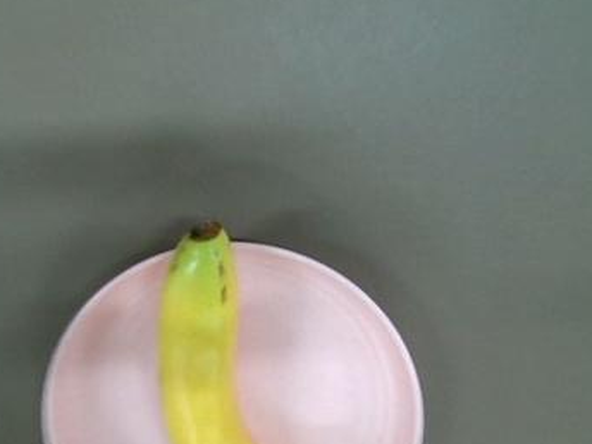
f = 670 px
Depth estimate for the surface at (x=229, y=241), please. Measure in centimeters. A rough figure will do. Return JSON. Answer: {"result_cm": 33}
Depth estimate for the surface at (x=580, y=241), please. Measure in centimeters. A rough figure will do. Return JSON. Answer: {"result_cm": 37}
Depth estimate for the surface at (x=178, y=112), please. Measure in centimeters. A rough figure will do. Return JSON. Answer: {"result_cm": 34}
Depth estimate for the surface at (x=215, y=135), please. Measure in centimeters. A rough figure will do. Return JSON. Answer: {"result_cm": 34}
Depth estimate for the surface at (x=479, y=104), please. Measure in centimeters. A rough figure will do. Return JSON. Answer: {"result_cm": 35}
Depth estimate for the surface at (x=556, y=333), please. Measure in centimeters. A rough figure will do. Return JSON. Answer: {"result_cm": 38}
